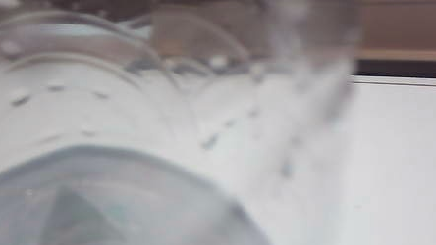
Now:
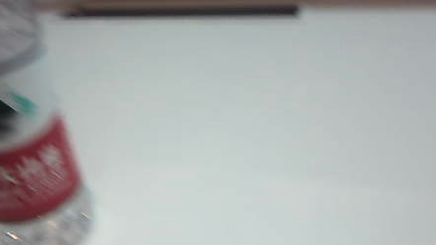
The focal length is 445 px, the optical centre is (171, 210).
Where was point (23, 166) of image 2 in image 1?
out of view
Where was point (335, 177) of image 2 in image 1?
out of view
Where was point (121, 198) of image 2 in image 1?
out of view
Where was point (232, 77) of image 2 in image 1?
[431, 189]
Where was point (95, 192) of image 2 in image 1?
out of view
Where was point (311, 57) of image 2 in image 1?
out of view
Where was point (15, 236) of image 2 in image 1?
out of view
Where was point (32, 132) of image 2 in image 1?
out of view
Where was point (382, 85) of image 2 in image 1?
out of view
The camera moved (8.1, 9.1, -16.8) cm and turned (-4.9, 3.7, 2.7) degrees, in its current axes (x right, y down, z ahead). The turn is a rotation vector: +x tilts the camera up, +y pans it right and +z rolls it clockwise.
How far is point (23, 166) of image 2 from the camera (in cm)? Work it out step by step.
Match in image 1: out of view, so can't triangulate
Depth: about 22.4 cm
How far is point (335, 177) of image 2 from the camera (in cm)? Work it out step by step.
Match in image 1: out of view, so can't triangulate
Depth: about 30.9 cm
